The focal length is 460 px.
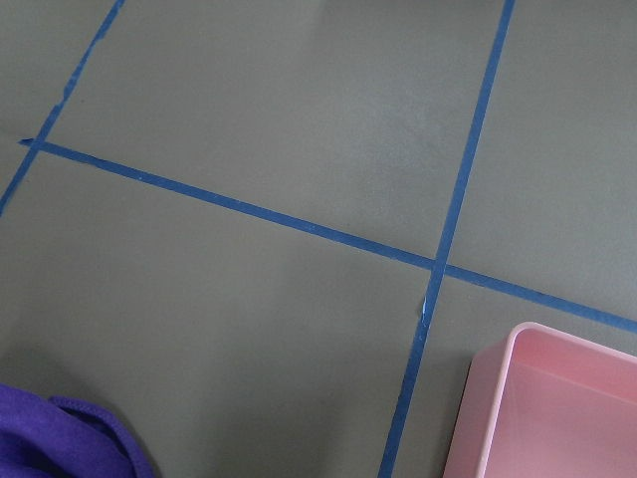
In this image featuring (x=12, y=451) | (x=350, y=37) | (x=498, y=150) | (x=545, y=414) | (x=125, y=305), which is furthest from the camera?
(x=350, y=37)

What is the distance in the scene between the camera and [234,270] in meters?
0.41

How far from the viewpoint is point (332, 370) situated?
38.4 centimetres

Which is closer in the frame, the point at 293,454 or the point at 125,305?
the point at 293,454

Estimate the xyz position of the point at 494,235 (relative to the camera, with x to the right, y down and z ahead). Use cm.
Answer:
(15.7, -0.2, 41.5)

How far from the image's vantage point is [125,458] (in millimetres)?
357

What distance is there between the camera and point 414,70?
46.9 centimetres

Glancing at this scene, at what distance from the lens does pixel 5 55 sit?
0.49 metres

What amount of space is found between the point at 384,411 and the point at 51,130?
41.3cm

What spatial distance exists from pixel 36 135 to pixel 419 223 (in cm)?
38.5

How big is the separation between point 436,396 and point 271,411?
135 mm

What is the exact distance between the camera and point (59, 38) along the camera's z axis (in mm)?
491

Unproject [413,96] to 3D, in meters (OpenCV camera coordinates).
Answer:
(0.094, -0.141, 0.460)

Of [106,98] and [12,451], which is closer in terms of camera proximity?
[12,451]

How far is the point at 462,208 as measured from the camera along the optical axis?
1.389ft

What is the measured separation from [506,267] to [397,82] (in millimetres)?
211

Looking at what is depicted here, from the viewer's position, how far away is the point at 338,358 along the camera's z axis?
387 millimetres

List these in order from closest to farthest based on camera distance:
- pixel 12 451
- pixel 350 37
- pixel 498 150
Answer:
pixel 12 451 < pixel 498 150 < pixel 350 37

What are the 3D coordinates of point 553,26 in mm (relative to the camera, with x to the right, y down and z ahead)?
(246, -221, 481)

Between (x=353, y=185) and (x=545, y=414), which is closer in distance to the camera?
(x=545, y=414)

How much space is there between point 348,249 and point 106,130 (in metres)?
0.27

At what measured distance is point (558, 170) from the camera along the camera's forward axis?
1.418 ft

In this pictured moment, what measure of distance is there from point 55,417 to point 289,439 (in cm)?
17.3
